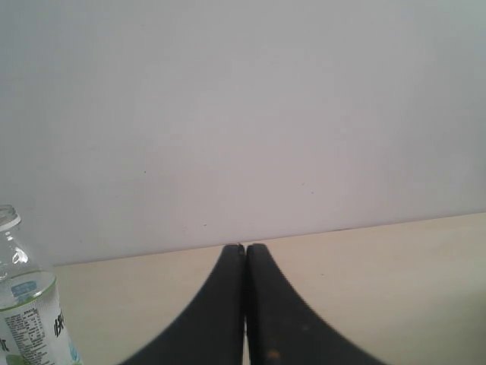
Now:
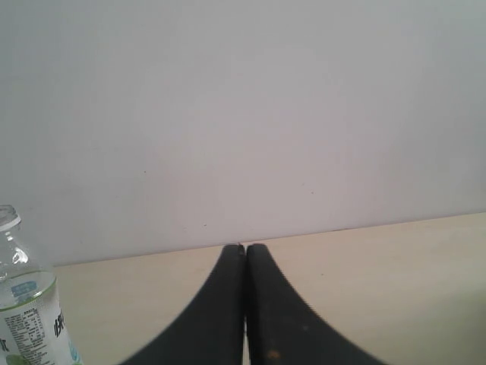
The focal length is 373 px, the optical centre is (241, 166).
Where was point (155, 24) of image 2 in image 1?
[155, 24]
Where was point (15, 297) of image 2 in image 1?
[15, 297]
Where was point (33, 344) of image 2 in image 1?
[33, 344]
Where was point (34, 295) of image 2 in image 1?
[34, 295]
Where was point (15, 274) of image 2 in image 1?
[15, 274]
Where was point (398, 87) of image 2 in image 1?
[399, 87]
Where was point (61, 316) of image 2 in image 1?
[61, 316]
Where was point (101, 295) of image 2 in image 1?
[101, 295]
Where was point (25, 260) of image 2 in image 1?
[25, 260]
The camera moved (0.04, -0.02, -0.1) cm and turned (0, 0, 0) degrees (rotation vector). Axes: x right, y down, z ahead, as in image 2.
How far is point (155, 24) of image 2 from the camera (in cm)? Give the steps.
Match in image 1: (155, 24)
Lens distortion: small
Corrected for the turn = (155, 24) rotated by (0, 0, 0) degrees = (155, 24)
Parallax in x = 155 - 155 = 0 px, too small to triangulate
Depth ~ 59.2 cm
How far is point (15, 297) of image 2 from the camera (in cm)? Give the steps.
Match in image 1: (15, 297)
Lens distortion: small
Corrected for the turn = (15, 297) rotated by (0, 0, 0) degrees = (15, 297)
Parallax in x = 15 - 15 = 0 px, too small to triangulate
Depth ~ 35.6 cm
